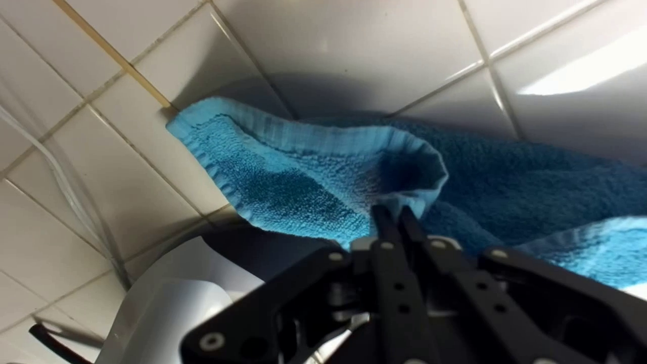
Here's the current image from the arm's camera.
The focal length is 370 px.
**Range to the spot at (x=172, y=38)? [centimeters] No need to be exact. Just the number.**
22

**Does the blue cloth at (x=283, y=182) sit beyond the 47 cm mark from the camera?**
no

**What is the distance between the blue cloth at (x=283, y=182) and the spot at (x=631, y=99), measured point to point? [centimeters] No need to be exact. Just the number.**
20

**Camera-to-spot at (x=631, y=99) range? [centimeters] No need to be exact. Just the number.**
21

